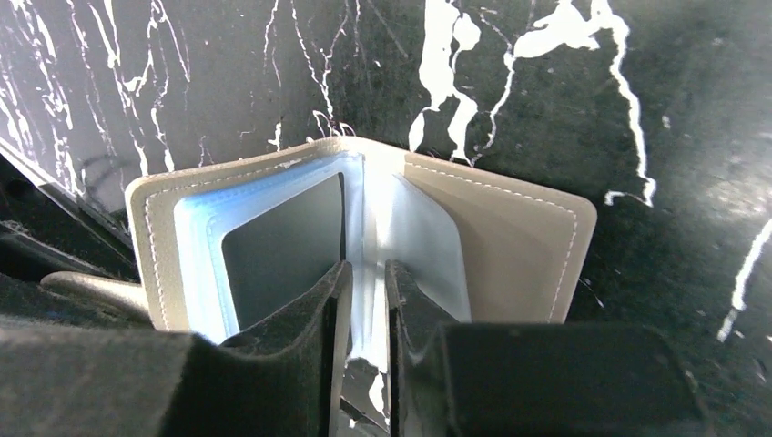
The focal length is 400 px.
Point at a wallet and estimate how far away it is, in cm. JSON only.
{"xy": [245, 225], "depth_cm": 11.4}
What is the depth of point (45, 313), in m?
0.11
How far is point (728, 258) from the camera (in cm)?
9.1
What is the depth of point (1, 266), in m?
0.11
